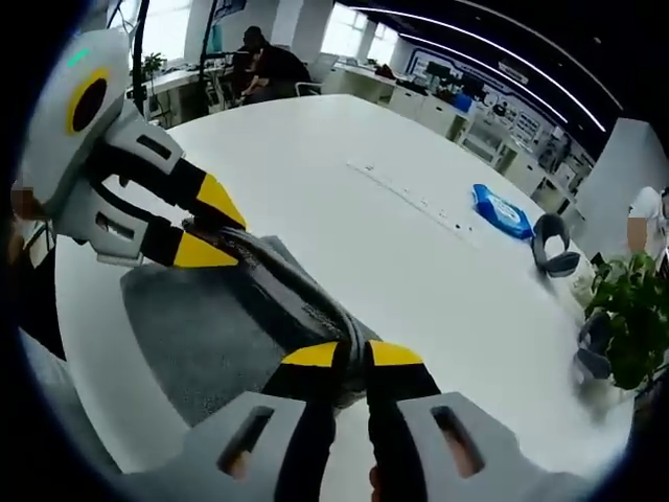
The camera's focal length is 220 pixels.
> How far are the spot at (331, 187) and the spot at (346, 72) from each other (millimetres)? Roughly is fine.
roughly 3086 mm
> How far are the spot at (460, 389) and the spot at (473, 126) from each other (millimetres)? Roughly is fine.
roughly 2612 mm
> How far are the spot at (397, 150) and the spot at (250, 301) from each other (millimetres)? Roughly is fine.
roughly 496 mm
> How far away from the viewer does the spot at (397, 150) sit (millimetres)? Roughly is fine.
That's 516 mm.
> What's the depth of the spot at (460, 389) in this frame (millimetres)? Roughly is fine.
I'd estimate 174 mm.
